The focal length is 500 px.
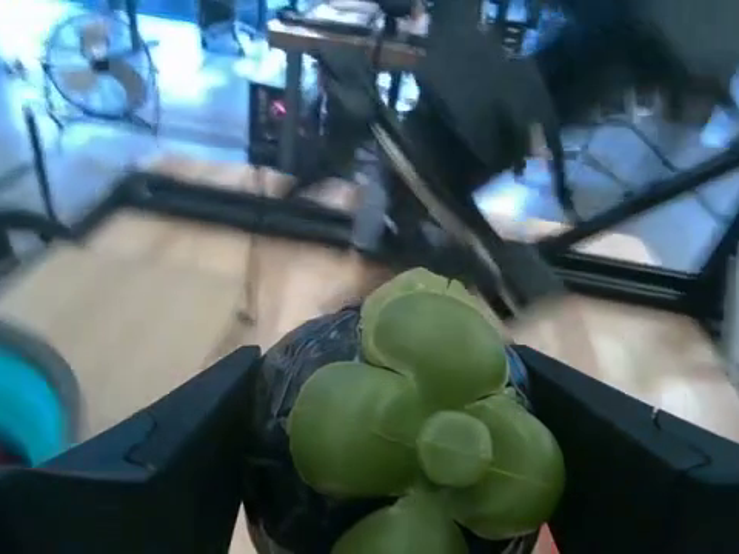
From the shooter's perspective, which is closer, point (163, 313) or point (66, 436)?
point (66, 436)

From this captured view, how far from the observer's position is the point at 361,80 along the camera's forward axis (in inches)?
9.89

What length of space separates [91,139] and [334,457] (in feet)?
10.283

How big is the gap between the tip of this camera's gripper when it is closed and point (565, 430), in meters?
0.039

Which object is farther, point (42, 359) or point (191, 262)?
point (191, 262)

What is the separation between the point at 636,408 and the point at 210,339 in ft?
1.196

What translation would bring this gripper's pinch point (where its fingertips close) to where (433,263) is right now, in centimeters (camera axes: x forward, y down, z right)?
(14.0, -2.7, 2.7)

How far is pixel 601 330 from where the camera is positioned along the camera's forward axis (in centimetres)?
55.6

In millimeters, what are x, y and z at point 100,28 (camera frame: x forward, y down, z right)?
(3016, -1550, -1675)

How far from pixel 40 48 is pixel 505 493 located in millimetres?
4017

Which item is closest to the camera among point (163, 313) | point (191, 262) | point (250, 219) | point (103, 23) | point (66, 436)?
point (66, 436)

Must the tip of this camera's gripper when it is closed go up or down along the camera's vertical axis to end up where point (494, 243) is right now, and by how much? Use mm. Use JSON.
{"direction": "up", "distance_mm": 36}

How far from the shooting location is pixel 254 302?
0.508m

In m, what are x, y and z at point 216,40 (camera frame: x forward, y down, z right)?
(3.406, -1.638, -1.064)

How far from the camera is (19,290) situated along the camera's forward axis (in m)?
0.406

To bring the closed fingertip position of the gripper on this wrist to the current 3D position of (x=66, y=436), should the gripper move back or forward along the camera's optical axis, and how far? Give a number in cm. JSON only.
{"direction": "forward", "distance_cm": 12.2}

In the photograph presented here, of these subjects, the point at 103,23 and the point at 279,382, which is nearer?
the point at 279,382

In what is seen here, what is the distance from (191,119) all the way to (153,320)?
9.511 feet

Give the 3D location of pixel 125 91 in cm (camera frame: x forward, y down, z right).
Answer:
(293.7, -112.2, -147.6)

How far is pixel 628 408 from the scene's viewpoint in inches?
3.01

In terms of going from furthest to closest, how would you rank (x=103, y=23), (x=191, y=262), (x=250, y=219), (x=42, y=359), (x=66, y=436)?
(x=103, y=23) → (x=250, y=219) → (x=191, y=262) → (x=42, y=359) → (x=66, y=436)

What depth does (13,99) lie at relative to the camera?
3.012 meters

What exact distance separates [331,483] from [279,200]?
61.2 centimetres

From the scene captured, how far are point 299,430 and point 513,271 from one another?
0.172 meters

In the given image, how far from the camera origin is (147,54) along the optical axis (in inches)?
123.87

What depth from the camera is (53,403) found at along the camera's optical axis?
0.814 feet

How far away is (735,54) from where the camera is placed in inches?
7.43
